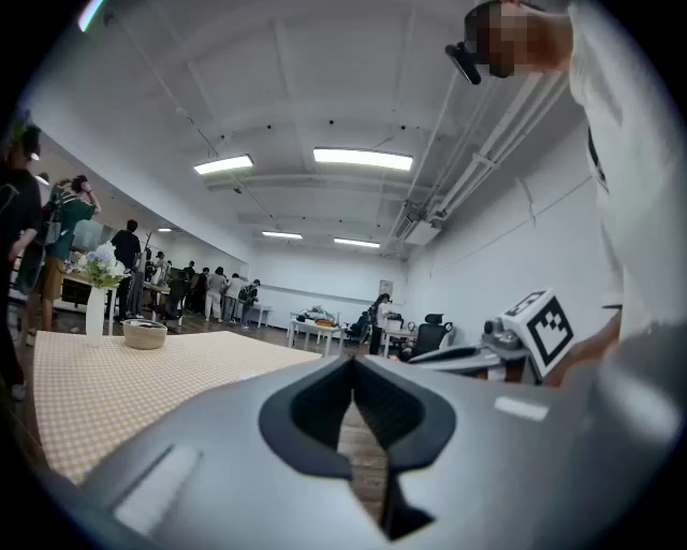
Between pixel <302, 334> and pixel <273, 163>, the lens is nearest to pixel <273, 163>.
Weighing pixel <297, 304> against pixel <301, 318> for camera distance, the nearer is pixel <301, 318>.
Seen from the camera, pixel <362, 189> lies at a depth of 10 feet.
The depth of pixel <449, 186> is 8 feet.
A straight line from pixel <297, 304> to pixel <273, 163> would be 13 feet long.
